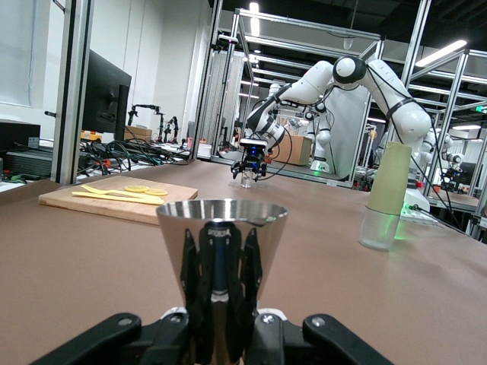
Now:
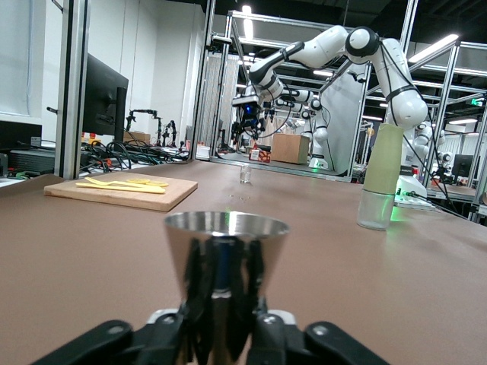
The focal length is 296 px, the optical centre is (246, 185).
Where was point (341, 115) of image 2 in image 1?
[345, 118]
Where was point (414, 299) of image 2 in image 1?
[420, 343]
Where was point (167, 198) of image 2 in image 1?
hidden
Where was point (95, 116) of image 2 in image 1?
[96, 114]
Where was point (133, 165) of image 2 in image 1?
[133, 166]
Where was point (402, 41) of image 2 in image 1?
[412, 46]
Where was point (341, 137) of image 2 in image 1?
[344, 139]
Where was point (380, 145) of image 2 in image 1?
[386, 163]
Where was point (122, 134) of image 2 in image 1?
[122, 132]
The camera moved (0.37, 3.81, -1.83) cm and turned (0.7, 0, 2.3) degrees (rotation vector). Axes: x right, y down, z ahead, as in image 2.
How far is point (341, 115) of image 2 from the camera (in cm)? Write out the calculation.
Match in image 1: (345, 118)
Lens distortion: small
With the camera's turn undone = (345, 118) rotated by (-0.7, 0, -2.3) degrees = (342, 118)
Shift in y = 118 - 115 = 3 px, too small to triangulate
Estimated depth ~ 307.2 cm
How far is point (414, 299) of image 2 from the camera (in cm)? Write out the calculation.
Match in image 1: (420, 343)
Lens distortion: small
With the camera's turn undone = (420, 343) rotated by (-0.7, 0, -2.3) degrees = (427, 340)
Shift in y = 340 - 299 = 41 px
Pixels from centre = 340 - 185 = 155 px
Depth = (focal length * move down - pixels from centre * move ahead) / shift = (296 * 3.81 - 155 * (-1.83)) / 41 = (1127.76 - (-283.65)) / 41 = 1411.41 / 41 = 34.4 cm
